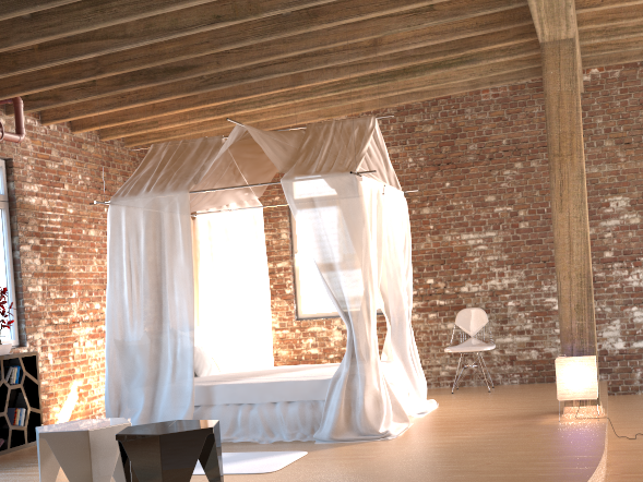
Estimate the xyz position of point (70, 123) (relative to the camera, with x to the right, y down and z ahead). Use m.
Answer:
(-2.68, -1.24, 10.33)

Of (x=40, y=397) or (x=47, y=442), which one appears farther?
(x=40, y=397)

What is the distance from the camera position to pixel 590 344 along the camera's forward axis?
7970 mm

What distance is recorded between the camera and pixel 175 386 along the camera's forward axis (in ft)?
26.1

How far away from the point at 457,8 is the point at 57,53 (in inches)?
128

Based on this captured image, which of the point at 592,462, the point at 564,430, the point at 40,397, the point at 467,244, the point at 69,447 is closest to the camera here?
the point at 69,447

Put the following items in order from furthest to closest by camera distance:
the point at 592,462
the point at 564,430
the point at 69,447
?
1. the point at 564,430
2. the point at 592,462
3. the point at 69,447

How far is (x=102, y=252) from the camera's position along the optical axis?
10.7m

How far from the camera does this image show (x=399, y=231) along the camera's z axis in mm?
8924

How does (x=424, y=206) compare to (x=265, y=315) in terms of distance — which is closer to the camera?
(x=265, y=315)

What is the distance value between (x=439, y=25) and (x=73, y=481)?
5.20 metres

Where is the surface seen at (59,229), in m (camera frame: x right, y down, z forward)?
(-2.70, -0.11, 9.90)

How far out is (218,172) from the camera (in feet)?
30.4

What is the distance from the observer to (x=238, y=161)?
30.2ft

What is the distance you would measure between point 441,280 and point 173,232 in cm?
393

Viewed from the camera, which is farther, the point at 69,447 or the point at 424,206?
the point at 424,206

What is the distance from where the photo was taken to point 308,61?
8.99 meters

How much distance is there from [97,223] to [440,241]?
12.6ft

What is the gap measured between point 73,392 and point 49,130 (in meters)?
2.70

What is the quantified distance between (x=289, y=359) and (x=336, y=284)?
3.85m

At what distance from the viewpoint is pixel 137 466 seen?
5.08 meters

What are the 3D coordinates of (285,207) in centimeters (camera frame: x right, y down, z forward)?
(-43, -39, 1155)

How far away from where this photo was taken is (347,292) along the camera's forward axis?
7.66m
